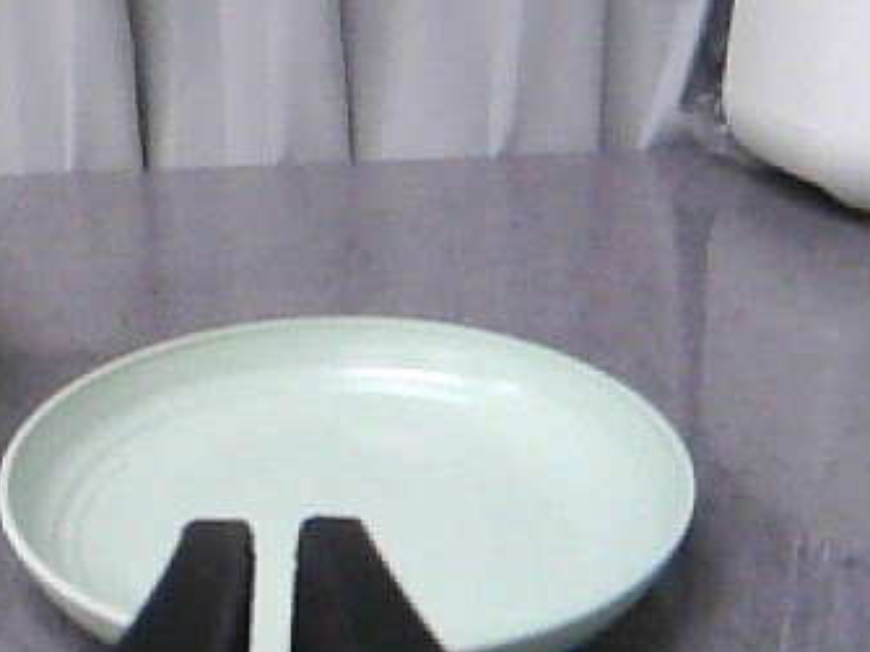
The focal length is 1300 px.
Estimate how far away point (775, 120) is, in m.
0.67
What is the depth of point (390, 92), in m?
0.79
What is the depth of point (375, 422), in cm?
43.6
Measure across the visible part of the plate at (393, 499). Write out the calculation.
Physical size ≈ 18.7 cm
Edges: (0, 524), (692, 481)
Size in pixels = √((692 - 0)² + (524 - 481)²) = 693 px
